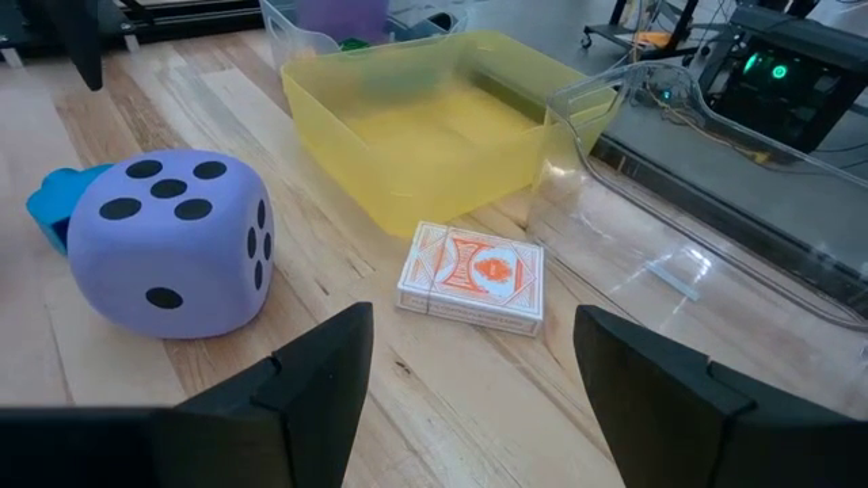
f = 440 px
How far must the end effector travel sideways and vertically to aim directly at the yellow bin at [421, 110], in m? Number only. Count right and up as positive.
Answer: (-0.026, 0.024)
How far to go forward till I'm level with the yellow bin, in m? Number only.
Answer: 0.400
